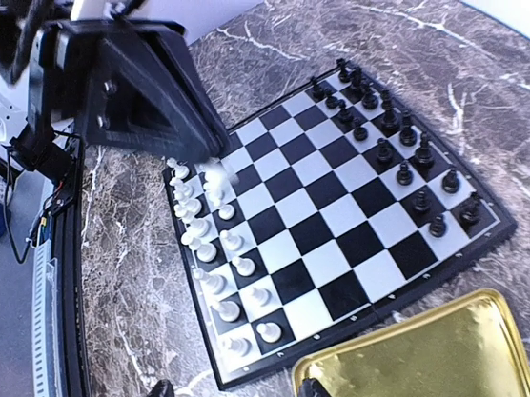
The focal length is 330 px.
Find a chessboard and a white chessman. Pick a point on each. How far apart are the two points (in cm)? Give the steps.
Chessboard: at (347, 213), depth ~ 27.0 cm
White chessman: at (214, 283), depth ~ 28.7 cm
Difference across the image ~ 13.1 cm
Depth difference = 28.7 - 27.0 = 1.7 cm
Straight-line distance = sqrt(difference across the image**2 + depth difference**2) = sqrt(13.1**2 + 1.7**2) = 13.2 cm
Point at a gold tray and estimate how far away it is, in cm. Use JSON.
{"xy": [438, 385], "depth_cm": 18.9}
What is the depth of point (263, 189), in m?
0.324
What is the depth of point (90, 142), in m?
0.163
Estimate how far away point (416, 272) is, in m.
0.222
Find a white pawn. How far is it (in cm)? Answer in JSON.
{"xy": [246, 267], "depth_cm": 28.3}
